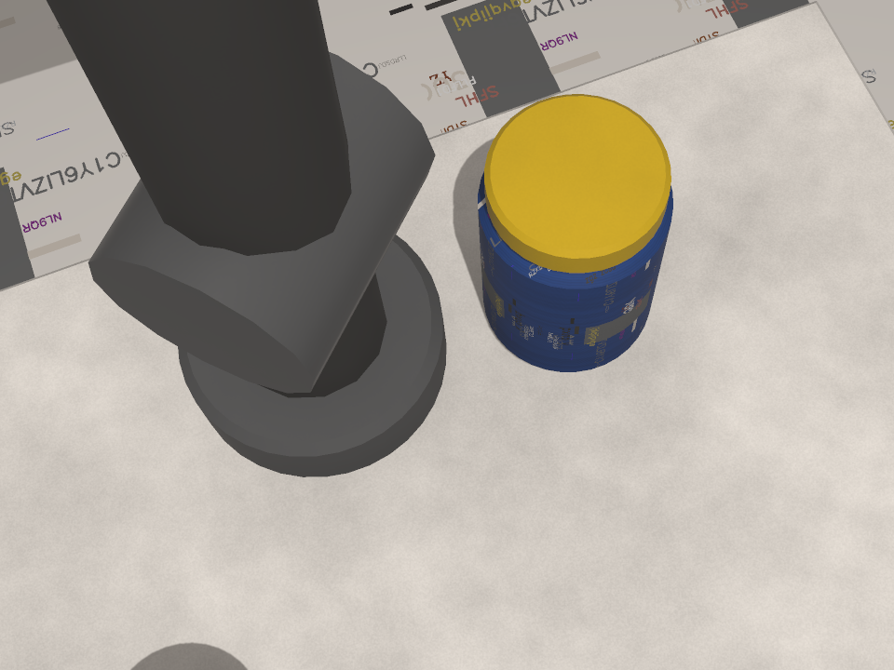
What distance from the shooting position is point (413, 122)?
0.395m

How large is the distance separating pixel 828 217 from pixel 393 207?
216 mm

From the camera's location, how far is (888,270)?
521 mm

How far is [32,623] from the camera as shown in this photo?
1.593 ft

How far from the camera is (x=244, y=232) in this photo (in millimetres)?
350

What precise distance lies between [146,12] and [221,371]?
237 millimetres

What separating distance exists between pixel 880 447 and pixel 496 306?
154 mm

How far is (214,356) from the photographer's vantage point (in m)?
0.416

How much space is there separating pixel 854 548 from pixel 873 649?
3.6 centimetres

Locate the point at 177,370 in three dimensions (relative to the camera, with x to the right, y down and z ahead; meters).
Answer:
(-0.106, 0.014, 0.520)

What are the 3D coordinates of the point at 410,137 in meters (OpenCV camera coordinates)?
(-0.011, -0.059, 0.394)

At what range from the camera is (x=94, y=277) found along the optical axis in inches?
15.60

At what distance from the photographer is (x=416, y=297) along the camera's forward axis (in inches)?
19.23

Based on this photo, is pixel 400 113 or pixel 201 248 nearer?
pixel 201 248

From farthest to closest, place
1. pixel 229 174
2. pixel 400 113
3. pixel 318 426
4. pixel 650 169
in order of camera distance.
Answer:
pixel 318 426 > pixel 650 169 > pixel 400 113 > pixel 229 174

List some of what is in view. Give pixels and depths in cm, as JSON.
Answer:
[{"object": "jar", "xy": [573, 230], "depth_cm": 41.8}]

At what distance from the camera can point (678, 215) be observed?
0.534 metres

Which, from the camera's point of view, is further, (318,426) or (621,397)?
(621,397)
